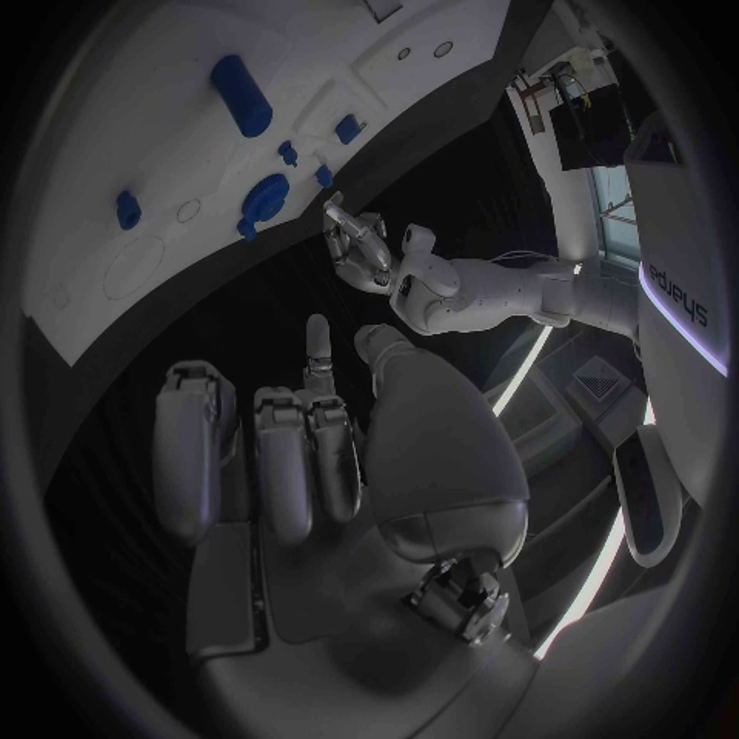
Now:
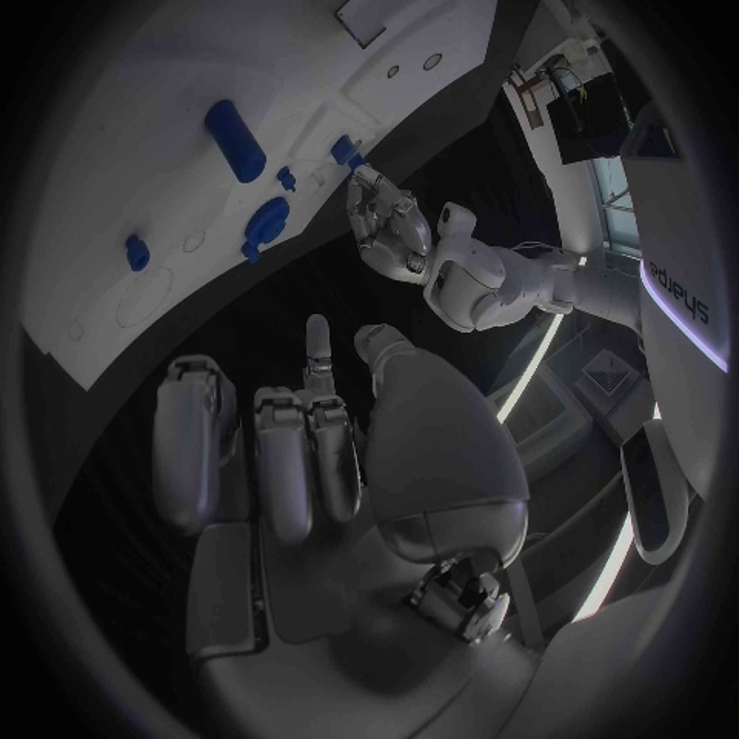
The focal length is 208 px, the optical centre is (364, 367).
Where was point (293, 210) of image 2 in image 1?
[292, 189]
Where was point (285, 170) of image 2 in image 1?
[287, 144]
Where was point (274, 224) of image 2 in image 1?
[273, 201]
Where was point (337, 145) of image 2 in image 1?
[342, 124]
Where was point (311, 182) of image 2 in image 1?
[313, 161]
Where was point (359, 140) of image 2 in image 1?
[364, 122]
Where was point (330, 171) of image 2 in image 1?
[332, 152]
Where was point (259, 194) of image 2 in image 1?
[259, 168]
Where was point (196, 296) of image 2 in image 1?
[188, 273]
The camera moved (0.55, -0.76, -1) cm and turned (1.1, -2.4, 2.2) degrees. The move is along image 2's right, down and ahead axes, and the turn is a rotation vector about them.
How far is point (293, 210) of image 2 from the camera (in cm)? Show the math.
Match in image 1: (292, 189)
Lens distortion: too large to triangulate
Depth ≈ 25.9 cm
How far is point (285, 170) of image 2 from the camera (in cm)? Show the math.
Match in image 1: (287, 144)
Lens distortion: too large to triangulate
Depth ≈ 16.3 cm
